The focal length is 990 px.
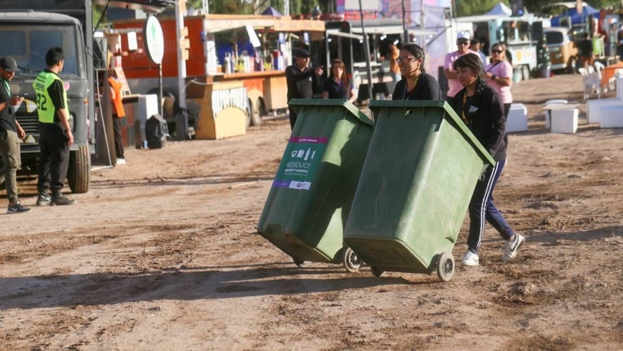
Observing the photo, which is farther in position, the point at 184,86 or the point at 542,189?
the point at 184,86

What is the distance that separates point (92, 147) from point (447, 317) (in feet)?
27.9

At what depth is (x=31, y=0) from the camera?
13773mm

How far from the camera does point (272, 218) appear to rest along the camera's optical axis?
692cm

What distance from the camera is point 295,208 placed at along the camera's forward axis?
6.79m

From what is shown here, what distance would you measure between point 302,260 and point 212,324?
4.84 feet

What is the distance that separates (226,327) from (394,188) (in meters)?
1.41

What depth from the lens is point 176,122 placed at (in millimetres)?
20203

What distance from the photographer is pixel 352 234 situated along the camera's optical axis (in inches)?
254

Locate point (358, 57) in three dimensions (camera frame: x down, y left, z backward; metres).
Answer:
(-3.21, -1.28, -27.11)

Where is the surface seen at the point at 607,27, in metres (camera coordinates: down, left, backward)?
(-6.95, -13.96, -46.88)

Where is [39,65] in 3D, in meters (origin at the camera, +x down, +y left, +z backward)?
(-1.37, 3.39, -12.39)

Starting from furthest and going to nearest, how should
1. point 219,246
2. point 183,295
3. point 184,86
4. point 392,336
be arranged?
point 184,86, point 219,246, point 183,295, point 392,336

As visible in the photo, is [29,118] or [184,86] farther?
[184,86]

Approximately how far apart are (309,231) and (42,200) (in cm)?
592

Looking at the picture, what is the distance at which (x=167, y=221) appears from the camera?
407 inches

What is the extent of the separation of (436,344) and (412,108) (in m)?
1.78

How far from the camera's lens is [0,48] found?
1231cm

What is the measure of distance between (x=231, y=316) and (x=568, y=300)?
208 centimetres

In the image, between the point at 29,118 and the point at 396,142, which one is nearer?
the point at 396,142

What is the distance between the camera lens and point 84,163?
41.6ft

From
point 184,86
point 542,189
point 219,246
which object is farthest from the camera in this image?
point 184,86

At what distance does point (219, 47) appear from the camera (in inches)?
903
